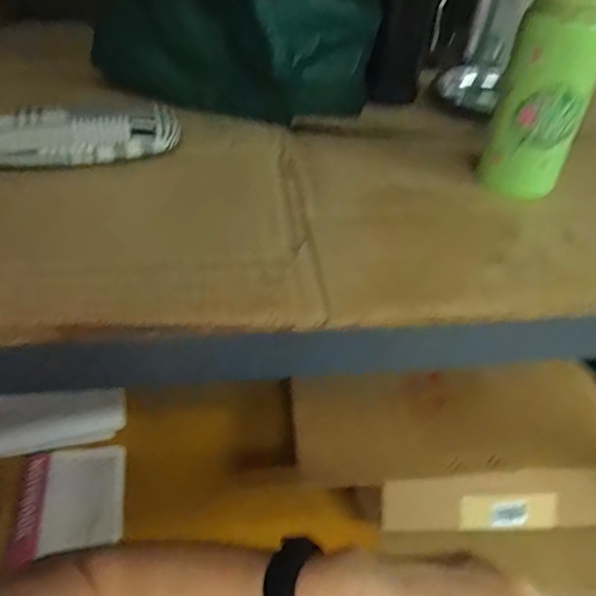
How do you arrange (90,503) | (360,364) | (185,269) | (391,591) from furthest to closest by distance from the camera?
(90,503) → (360,364) → (185,269) → (391,591)

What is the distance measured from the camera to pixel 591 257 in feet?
1.234

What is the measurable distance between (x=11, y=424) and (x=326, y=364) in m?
0.616

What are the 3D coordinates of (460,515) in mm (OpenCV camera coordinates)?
(229, 307, 728)

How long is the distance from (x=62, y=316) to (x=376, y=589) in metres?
0.236

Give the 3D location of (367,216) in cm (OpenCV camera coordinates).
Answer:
(5.1, -6.0, 39.7)

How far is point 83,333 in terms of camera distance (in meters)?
0.308

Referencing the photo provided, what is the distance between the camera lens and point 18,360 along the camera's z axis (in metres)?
0.347

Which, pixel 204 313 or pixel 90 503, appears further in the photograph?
pixel 90 503

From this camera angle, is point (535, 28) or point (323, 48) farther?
point (323, 48)

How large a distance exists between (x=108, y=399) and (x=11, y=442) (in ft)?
0.495

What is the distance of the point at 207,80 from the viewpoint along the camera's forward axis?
50.8 cm

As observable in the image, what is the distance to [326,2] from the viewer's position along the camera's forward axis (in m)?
0.455

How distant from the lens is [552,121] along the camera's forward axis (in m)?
0.398

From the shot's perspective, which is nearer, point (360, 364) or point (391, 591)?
point (391, 591)

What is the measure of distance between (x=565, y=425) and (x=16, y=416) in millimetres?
839

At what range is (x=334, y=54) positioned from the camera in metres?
0.469

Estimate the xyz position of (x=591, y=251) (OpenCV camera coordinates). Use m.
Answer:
(0.208, -0.032, 0.380)

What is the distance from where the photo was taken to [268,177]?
0.424 meters

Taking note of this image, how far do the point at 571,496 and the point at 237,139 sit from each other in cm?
66.6

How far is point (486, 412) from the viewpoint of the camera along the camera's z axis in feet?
2.752

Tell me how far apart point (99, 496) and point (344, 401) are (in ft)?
1.321

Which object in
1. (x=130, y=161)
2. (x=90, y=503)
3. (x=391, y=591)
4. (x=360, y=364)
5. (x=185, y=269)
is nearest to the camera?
(x=391, y=591)
